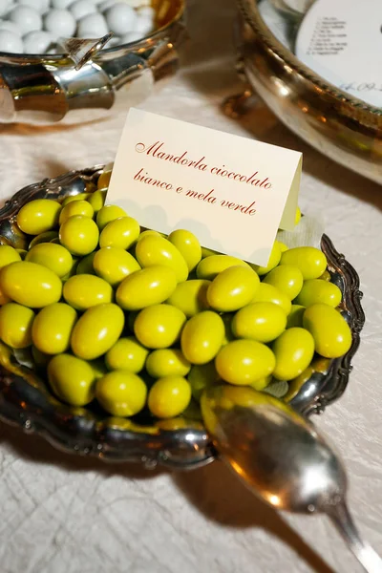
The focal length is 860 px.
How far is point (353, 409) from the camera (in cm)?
40.1
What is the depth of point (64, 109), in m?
0.488
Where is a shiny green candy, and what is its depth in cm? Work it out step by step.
Location: (146, 287)
Opposite edges: (116, 301), (175, 275)
Apparent size = sqrt((175 - 116)**2 + (301 - 275)**2) = 64 px
Real size ~ 2.7 cm
Distance = focal length * real size / apparent size = 860 * 2.7 / 64 = 36.3 cm
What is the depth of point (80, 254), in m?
0.389
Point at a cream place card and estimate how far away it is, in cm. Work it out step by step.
Location: (206, 183)
Opposite edges: (116, 155), (294, 214)
Apparent size = sqrt((294 - 116)**2 + (214 - 155)**2) = 188 px
Real size ~ 8.8 cm
Distance = focal length * real size / apparent size = 860 * 8.8 / 188 = 40.3 cm
